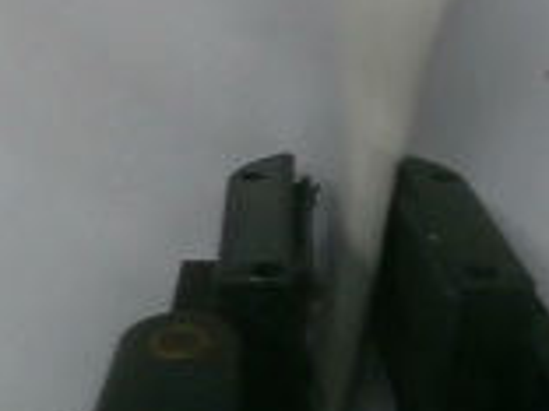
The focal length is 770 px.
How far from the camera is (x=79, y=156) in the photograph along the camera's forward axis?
117mm

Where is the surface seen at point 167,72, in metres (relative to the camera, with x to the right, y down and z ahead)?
(-0.017, -0.021, 0.121)

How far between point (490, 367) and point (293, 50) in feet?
0.22

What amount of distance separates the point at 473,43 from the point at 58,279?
74mm

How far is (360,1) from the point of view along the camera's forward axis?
0.373 ft

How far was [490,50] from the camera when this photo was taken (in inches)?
4.78

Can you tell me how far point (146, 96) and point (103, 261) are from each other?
2.7 cm

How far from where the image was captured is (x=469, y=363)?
0.223 feet

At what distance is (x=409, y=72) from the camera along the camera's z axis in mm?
112

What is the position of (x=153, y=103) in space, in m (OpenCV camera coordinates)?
(-0.019, -0.016, 0.119)

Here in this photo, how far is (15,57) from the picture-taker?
12.2cm

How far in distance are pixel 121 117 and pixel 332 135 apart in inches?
1.34

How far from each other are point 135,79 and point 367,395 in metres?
0.06

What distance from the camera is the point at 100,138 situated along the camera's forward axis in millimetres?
118

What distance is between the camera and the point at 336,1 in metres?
0.12

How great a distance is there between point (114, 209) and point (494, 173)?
0.06 m

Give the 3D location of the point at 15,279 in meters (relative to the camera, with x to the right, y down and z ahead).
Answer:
(-0.038, 0.011, 0.112)

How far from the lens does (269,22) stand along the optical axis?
4.84 inches
